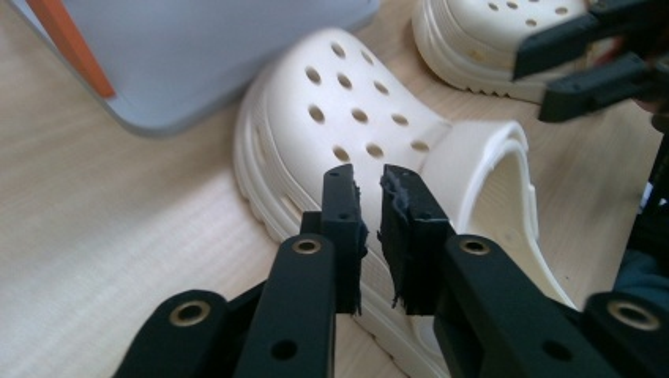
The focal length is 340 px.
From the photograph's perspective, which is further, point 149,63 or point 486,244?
point 149,63

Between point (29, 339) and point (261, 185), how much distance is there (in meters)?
0.12

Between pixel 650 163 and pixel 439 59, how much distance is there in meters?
0.29

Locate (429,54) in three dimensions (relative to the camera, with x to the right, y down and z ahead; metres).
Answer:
(0.081, -0.115, 0.289)

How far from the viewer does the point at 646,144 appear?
15.42 inches

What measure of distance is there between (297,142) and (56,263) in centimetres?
12.7

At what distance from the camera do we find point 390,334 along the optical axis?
17.7 centimetres

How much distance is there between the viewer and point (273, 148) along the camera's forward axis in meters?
0.17

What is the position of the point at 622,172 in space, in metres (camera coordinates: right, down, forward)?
(0.299, -0.018, 0.352)

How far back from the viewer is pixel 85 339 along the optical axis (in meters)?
0.15

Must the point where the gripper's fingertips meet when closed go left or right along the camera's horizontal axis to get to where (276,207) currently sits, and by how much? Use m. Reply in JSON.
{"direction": "left", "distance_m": 0.041}

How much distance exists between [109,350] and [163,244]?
5.2cm

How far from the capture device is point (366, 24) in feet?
0.99

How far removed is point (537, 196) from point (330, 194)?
0.27 metres

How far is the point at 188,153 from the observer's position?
0.20 meters

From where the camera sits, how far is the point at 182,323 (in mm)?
57

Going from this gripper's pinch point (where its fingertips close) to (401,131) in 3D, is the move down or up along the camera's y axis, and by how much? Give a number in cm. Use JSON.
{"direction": "up", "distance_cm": 3.1}

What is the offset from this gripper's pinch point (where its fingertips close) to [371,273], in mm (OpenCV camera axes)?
(7, 38, 49)

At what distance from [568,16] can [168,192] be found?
1.071 ft

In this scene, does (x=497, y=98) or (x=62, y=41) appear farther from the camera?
(x=497, y=98)

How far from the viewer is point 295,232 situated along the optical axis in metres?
0.18

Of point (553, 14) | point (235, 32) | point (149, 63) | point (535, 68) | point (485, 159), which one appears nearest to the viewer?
point (485, 159)

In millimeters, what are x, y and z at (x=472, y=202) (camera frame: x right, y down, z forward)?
(49, 5, 121)

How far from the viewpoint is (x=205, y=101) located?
21.1 cm

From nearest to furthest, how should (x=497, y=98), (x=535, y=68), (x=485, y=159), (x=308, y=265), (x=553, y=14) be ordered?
(x=308, y=265) < (x=485, y=159) < (x=535, y=68) < (x=553, y=14) < (x=497, y=98)

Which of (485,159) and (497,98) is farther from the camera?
(497,98)

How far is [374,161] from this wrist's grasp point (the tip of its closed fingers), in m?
0.06
